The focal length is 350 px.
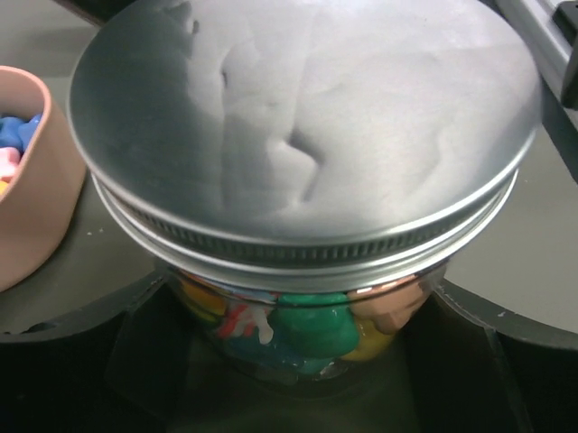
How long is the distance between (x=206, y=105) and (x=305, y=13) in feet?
0.10

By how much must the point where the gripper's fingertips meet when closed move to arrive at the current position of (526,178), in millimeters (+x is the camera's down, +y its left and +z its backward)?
(-37, -106, -11)

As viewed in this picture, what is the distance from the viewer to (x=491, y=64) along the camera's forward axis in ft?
0.21

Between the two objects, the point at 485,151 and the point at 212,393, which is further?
the point at 212,393

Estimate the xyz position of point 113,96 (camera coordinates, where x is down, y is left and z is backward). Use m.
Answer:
(-0.023, 0.034, -0.067)

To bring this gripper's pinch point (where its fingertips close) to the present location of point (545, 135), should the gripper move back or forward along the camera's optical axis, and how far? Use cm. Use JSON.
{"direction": "forward", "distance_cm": 2.6}

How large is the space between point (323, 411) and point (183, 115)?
0.10 metres

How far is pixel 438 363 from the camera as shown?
0.10 meters

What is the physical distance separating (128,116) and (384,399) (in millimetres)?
113

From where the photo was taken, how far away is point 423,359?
109mm

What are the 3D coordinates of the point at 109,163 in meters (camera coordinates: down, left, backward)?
(-0.009, 0.031, -0.058)

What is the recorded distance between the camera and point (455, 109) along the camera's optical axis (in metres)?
0.06

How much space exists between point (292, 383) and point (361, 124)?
87mm

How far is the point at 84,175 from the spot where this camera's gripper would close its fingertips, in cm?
10.0

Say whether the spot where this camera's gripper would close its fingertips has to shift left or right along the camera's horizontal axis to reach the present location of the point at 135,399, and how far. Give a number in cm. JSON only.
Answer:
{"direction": "left", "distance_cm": 4.0}

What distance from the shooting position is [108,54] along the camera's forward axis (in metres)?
0.07

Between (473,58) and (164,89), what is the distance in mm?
59

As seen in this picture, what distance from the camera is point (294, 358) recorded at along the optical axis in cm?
9.1

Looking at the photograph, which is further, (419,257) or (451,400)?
(451,400)

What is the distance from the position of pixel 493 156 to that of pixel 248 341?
66mm

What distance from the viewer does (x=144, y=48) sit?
72 mm

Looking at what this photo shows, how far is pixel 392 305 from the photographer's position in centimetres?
8.3

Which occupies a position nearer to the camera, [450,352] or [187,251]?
[187,251]

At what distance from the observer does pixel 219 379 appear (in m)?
0.12

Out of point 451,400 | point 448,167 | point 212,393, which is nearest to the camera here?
point 448,167

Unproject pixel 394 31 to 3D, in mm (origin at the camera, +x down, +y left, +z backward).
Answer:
(-37, -20, -70)

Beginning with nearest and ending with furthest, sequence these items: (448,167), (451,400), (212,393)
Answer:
(448,167)
(451,400)
(212,393)
